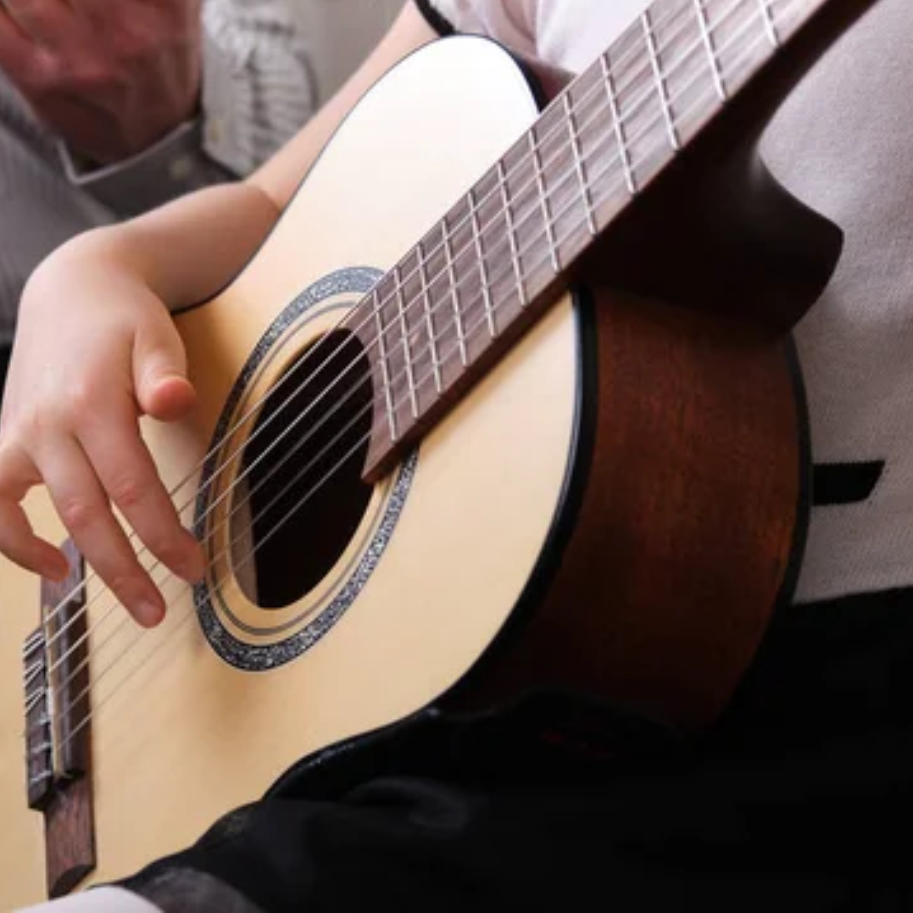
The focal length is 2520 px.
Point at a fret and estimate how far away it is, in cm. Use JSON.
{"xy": [428, 314], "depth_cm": 79.2}
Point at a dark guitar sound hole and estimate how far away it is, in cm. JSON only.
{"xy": [303, 474], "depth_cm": 86.3}
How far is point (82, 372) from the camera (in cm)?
88.3
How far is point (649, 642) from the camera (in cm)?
73.3
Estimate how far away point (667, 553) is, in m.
0.73
